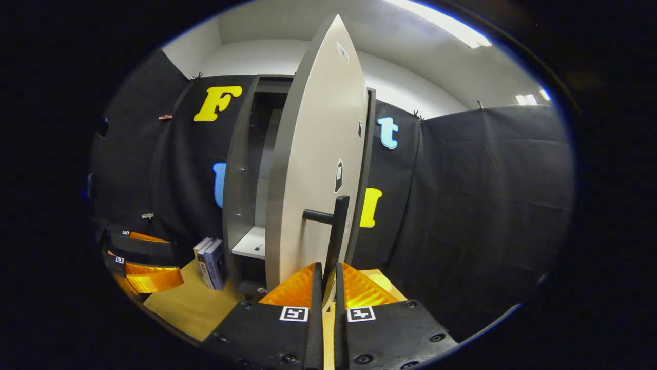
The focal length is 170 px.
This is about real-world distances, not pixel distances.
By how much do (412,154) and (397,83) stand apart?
0.798 meters

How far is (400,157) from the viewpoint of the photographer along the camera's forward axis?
1131mm

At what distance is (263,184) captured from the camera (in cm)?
64.5

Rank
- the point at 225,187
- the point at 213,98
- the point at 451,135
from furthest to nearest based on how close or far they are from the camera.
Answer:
the point at 451,135
the point at 213,98
the point at 225,187

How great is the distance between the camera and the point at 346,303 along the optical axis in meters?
0.070

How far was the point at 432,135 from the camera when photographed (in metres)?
1.060

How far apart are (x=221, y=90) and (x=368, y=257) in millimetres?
1706

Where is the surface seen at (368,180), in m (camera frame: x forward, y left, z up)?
(1.079, -0.261, 0.062)

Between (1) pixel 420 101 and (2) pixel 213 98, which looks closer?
(2) pixel 213 98

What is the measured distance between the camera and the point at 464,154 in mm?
791

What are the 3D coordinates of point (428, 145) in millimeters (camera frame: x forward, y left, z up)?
(1093, -777, 386)

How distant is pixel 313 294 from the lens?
8.2cm

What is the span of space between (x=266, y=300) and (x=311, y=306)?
0.028 metres

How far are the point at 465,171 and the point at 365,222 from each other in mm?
796

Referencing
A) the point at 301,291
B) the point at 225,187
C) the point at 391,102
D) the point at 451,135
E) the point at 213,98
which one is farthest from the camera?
the point at 391,102

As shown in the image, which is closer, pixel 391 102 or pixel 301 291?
pixel 301 291

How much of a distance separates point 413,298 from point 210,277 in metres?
1.312

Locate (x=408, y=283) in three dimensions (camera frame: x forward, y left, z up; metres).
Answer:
(0.962, -0.606, -0.823)

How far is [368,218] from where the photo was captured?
3.624 feet

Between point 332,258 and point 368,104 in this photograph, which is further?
point 368,104

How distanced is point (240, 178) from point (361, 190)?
0.362m

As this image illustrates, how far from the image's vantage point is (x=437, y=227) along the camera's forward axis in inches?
35.74

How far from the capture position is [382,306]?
61mm
